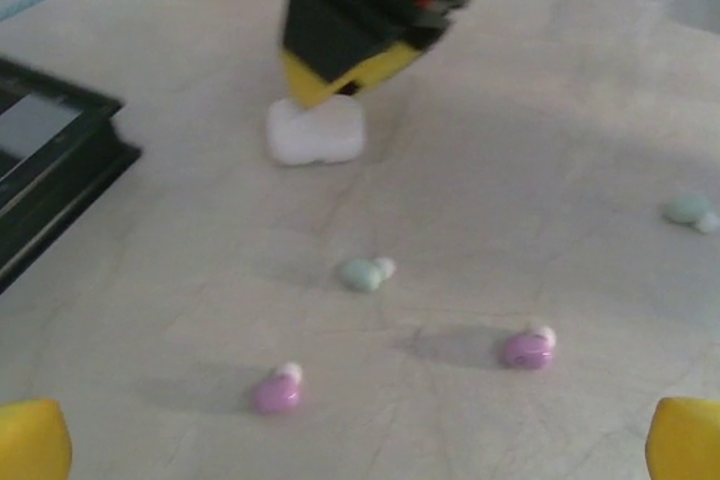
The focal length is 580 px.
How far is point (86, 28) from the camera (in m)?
0.46
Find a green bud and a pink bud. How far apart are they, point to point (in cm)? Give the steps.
Green bud: at (364, 276), depth: about 29.7 cm
Pink bud: at (280, 393), depth: about 25.6 cm
Offset across the image: about 6.1 cm
Depth offset = 29.7 - 25.6 = 4.1 cm
Distance = sqrt(offset across the image^2 + depth offset^2) = sqrt(6.1^2 + 4.1^2) = 7.3 cm
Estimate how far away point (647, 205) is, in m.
0.34
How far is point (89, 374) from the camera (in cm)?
27.5
